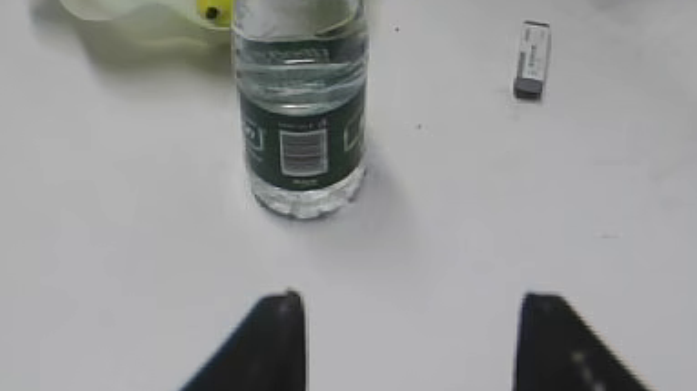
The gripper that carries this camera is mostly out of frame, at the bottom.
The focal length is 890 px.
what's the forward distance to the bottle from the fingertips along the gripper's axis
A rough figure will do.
0.24 m
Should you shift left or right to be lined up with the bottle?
Left
